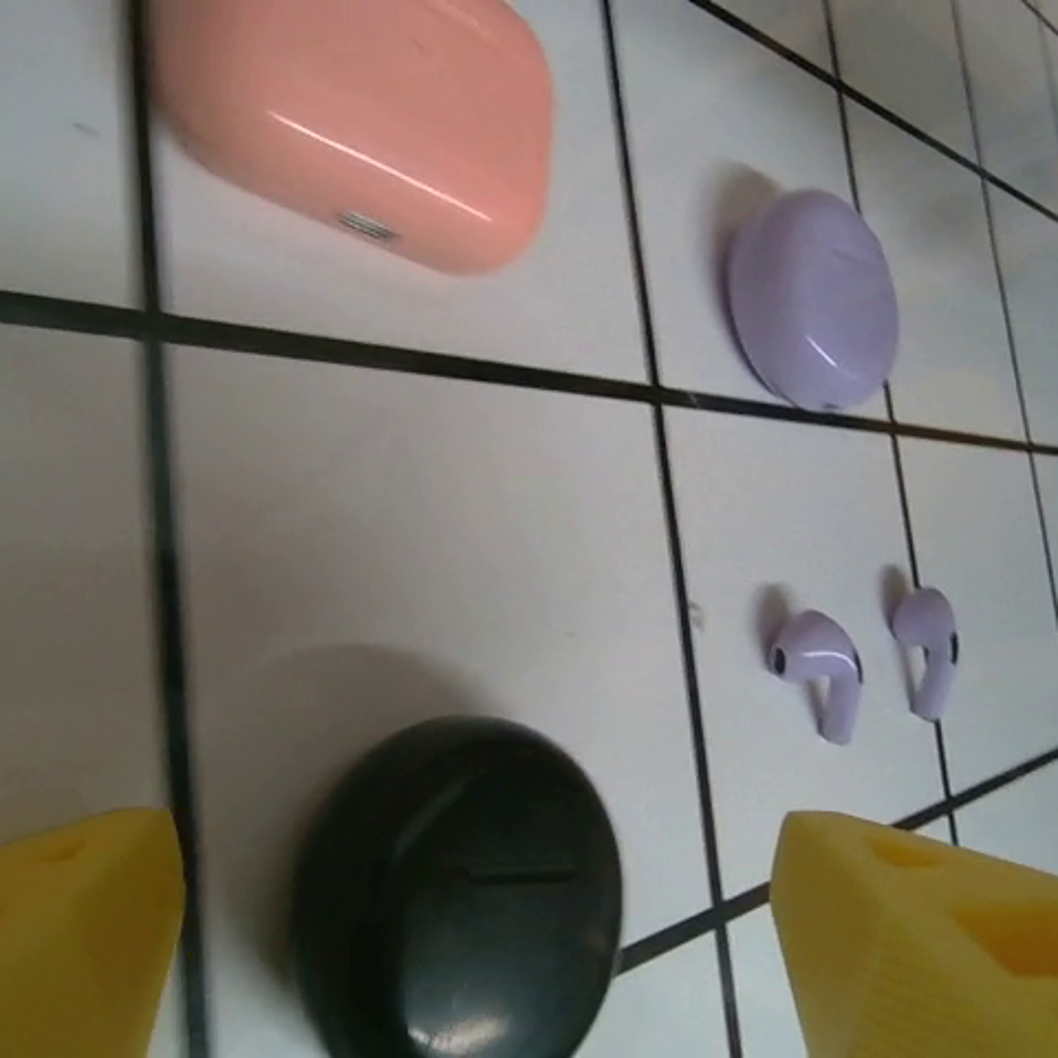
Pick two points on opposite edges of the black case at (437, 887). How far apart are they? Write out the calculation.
Real span ≈ 4.6 cm
Opposite edges: (289, 887), (622, 887)
Span in the image = 622 - 289 = 333 px
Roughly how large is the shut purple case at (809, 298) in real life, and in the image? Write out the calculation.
Real span ≈ 4.9 cm
Opposite edges: (784, 196), (838, 412)
Span in the image = √((838 - 784)² + (412 - 196)²) = 223 px
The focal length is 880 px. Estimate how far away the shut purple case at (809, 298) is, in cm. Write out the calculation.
Depth = focal length × real span / span in the image = 880 × 4.9 / 223 = 19.3 cm
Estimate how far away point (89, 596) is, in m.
0.102
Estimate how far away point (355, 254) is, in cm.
13.2
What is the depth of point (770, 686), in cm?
18.3
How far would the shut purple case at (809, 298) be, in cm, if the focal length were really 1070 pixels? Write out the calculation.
Depth = focal length × real span / span in the image = 1070 × 4.9 / 223 = 23.5 cm
